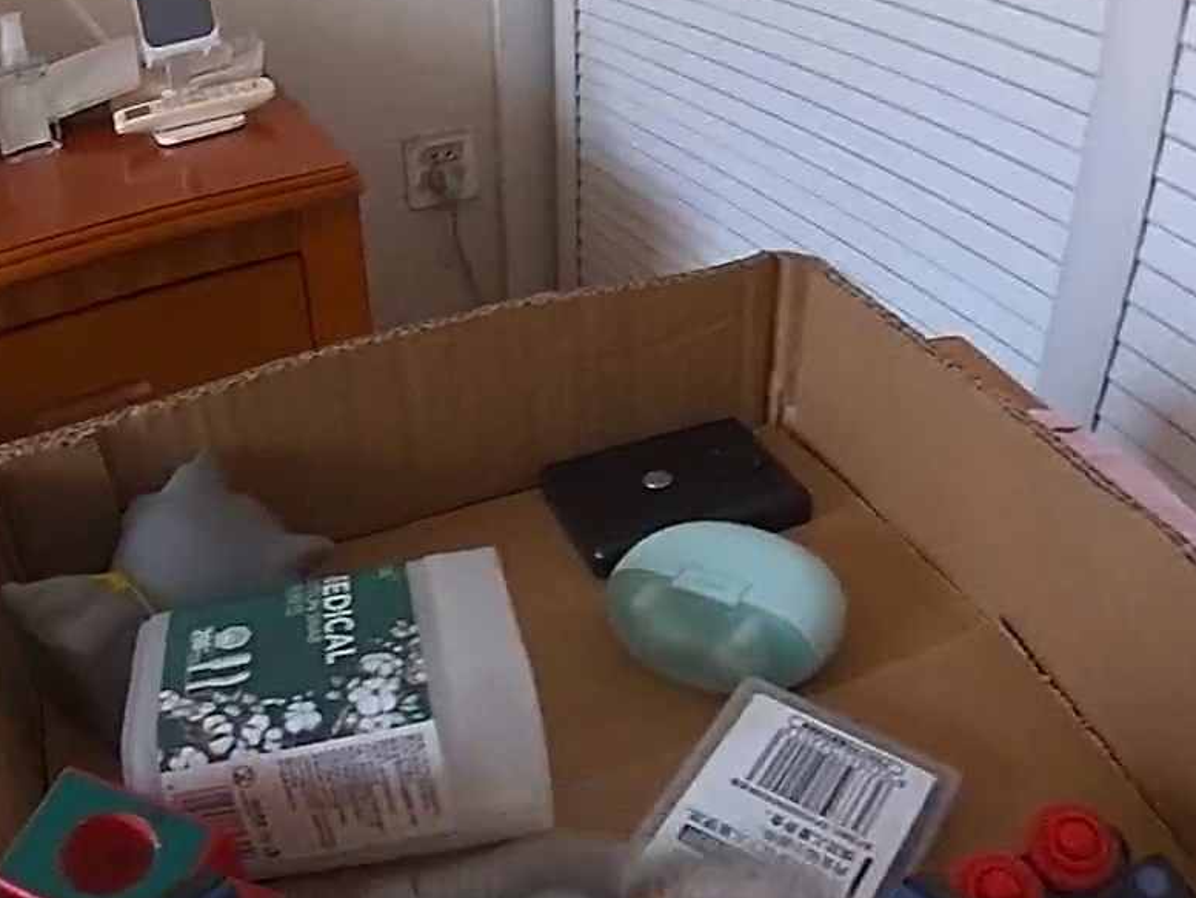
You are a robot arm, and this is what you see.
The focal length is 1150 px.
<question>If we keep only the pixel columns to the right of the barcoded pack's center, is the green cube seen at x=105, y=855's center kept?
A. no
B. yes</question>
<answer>A</answer>
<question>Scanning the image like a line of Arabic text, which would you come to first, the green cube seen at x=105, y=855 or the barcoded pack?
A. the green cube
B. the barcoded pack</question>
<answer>B</answer>
